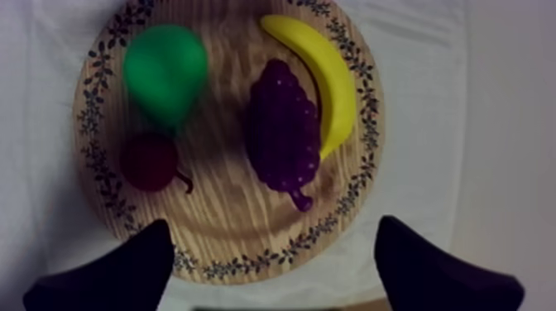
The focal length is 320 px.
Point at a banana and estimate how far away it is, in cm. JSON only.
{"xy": [298, 35], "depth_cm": 26.8}
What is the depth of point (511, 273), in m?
0.359
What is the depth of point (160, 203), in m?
0.262
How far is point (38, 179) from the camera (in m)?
0.216
